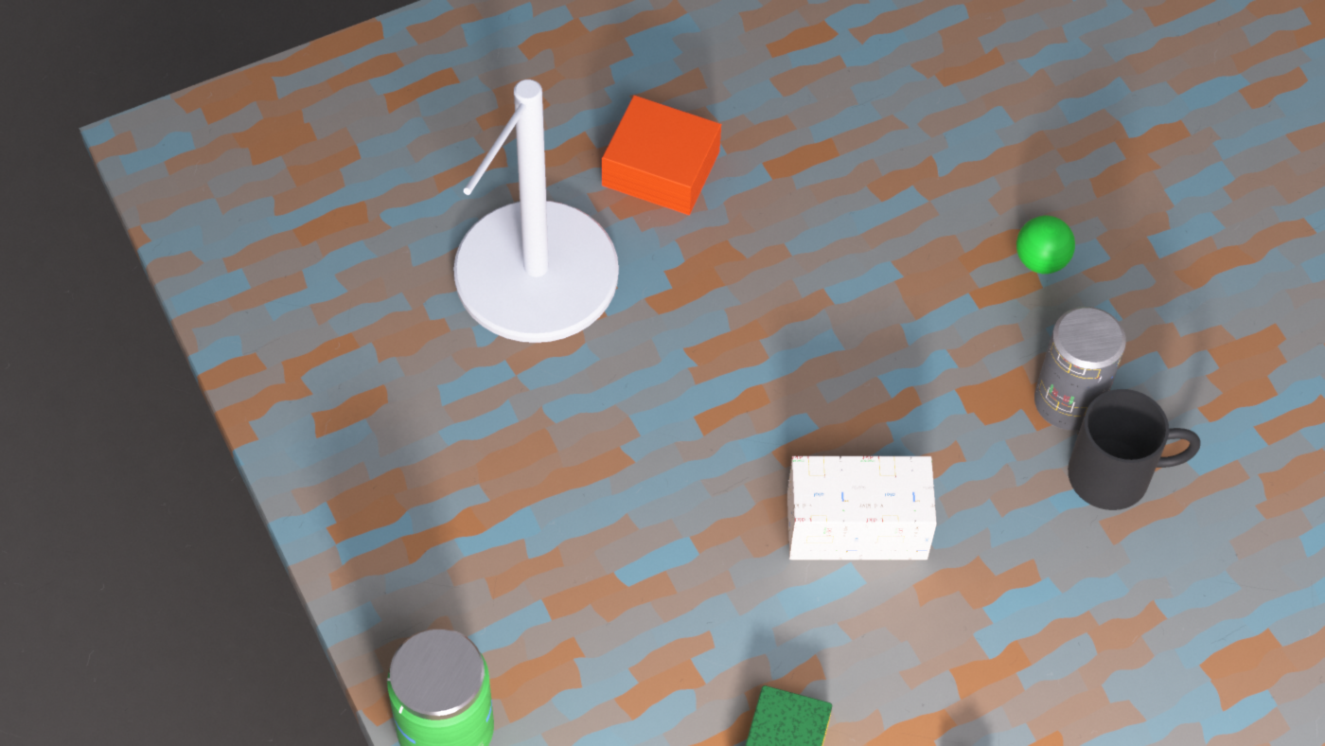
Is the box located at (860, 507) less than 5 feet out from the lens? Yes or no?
No.
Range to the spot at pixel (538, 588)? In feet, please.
About 7.2 feet.
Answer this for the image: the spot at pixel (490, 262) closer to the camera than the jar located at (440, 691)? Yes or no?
No.
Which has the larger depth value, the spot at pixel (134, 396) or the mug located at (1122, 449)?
The spot at pixel (134, 396).
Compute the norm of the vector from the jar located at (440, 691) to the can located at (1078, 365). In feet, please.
About 2.1 feet.
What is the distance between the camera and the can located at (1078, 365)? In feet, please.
About 7.2 feet.
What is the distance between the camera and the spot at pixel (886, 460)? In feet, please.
About 7.2 feet.
